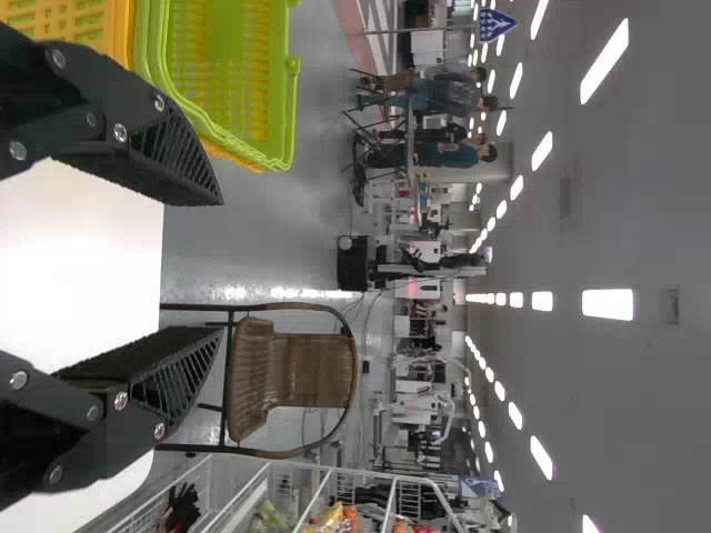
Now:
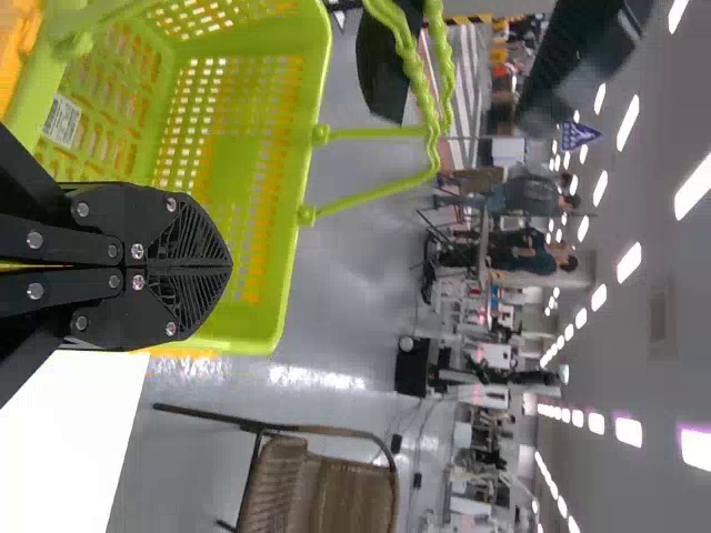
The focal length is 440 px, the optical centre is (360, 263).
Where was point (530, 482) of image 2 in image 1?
[462, 360]
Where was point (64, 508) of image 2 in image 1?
[128, 317]
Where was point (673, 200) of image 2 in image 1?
[580, 85]
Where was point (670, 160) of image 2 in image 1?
[577, 47]
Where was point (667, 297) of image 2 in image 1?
[573, 178]
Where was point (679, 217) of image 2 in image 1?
[584, 101]
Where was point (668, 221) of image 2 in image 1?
[576, 104]
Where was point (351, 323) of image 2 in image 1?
[292, 226]
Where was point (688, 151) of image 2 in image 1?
[592, 37]
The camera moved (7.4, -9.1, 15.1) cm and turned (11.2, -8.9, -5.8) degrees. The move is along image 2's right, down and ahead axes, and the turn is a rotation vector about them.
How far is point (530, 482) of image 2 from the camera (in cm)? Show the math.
Match in image 1: (462, 360)
Lens distortion: small
Corrected for the turn = (462, 360) rotated by (-11.2, 8.9, 5.8) degrees = (531, 478)
Disparity in y = 478 − 482 = -4 px, too small to triangulate
Depth ≈ 780.6 cm
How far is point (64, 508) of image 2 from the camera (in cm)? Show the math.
Match in image 1: (128, 317)
Lens distortion: small
Corrected for the turn = (128, 317) rotated by (-11.2, 8.9, 5.8) degrees = (194, 381)
Disparity in x = 194 − 64 = 130 px
Pixels from centre = 194 − 360 = -166 px
Depth = (focal length × move right − pixels from centre × move ahead) ÷ disparity = (440 × 7.4 − (-166) × 15.1) ÷ 130 = (3256 − (-2506.6)) ÷ 130 = 5762.6 ÷ 130 = 44.3 cm
